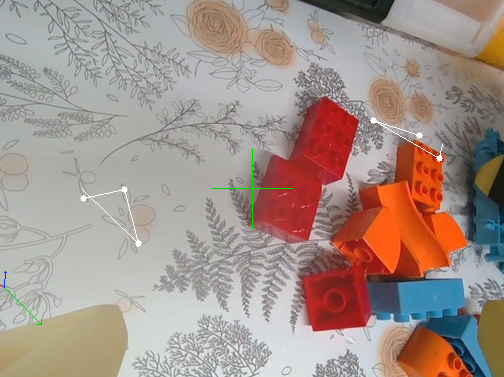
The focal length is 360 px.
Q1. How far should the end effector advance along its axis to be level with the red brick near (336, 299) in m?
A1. 0.093

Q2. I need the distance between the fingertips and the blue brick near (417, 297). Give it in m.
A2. 0.154

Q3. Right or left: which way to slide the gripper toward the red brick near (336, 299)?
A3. right

